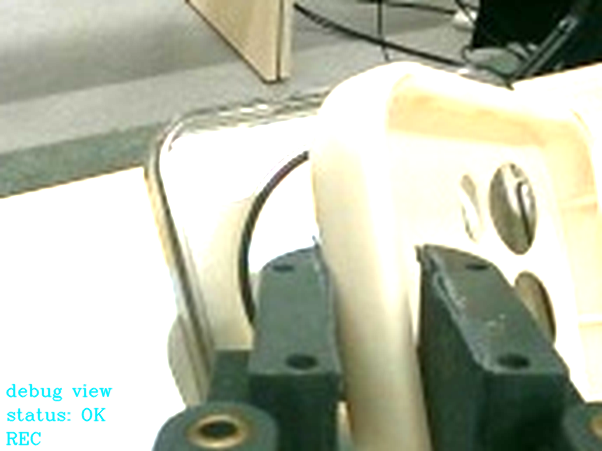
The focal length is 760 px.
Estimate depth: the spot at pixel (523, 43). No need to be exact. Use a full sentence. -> From the lens, the spot at pixel (523, 43) is about 5 ft away.
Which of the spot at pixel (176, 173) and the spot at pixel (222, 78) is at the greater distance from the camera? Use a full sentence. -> Of the two, the spot at pixel (176, 173) and the spot at pixel (222, 78), the farther is the spot at pixel (222, 78).
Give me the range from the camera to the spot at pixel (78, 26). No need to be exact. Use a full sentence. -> Seen from the camera, the spot at pixel (78, 26) lies at a depth of 7 ft.
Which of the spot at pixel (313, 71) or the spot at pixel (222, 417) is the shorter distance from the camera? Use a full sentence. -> Of the spot at pixel (313, 71) and the spot at pixel (222, 417), the lower depth value goes to the spot at pixel (222, 417).
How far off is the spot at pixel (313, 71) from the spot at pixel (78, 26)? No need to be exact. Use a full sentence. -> The distance of the spot at pixel (78, 26) from the spot at pixel (313, 71) is about 2 ft.
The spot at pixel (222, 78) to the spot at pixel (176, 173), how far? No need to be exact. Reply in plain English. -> Straight-line distance, the spot at pixel (222, 78) to the spot at pixel (176, 173): 6 ft.
